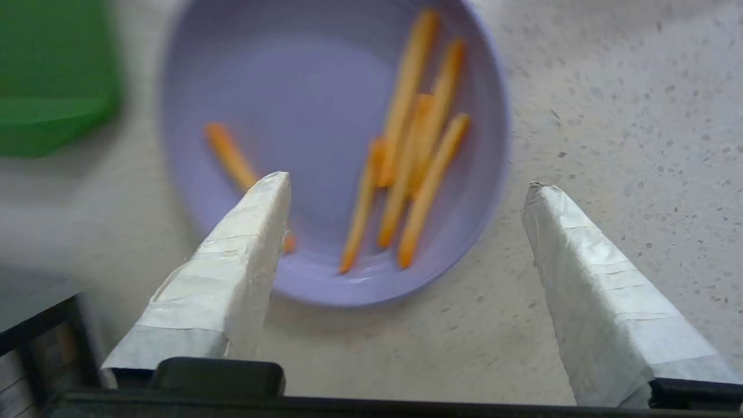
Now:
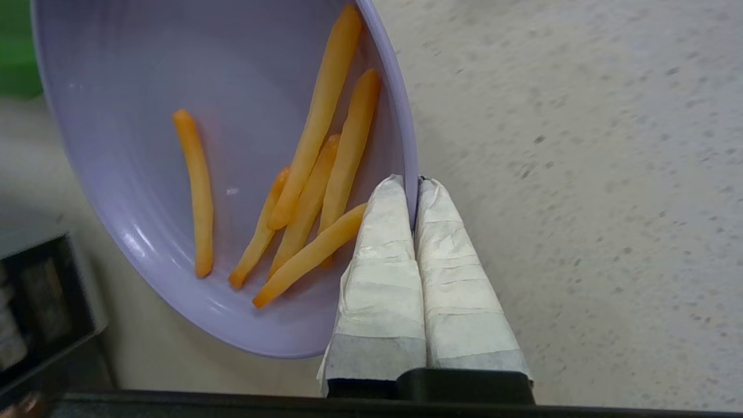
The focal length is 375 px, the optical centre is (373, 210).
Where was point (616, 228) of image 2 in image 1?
[637, 227]
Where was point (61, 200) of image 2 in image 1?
[67, 261]
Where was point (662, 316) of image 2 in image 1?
[687, 302]
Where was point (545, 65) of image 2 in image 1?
[561, 91]
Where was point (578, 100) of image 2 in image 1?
[592, 118]
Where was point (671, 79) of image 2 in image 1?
[668, 95]
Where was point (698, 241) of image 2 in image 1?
[709, 231]
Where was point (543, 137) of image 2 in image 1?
[565, 152]
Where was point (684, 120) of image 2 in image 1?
[683, 127]
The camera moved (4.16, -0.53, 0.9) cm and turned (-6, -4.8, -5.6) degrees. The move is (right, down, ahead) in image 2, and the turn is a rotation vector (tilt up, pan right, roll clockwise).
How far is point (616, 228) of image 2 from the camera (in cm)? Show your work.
In image 1: (637, 227)
Lens distortion: small
Corrected for the turn = (637, 227) rotated by (6, 4.8, 5.6) degrees = (685, 216)
Disparity in x = 685 - 616 = 69 px
Pixels from centre = 685 - 373 = 312 px
Depth = (focal length · move right - pixels from centre · move ahead) / disparity = (375 · 4.16 - 312 · 0.9) / 69 = (1560 - 280.8) / 69 = 1279.2 / 69 = 18.5 cm
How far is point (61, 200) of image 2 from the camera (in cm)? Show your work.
In image 1: (67, 261)
Lens distortion: small
Corrected for the turn = (67, 261) rotated by (6, 4.8, 5.6) degrees = (116, 193)
Disparity in x = 116 - 61 = 55 px
Pixels from centre = 116 - 373 = -257 px
Depth = (focal length · move right - pixels from centre · move ahead) / disparity = (375 · 4.16 - (-257) · 0.9) / 55 = (1560 - (-231.3)) / 55 = 1791.3 / 55 = 32.6 cm
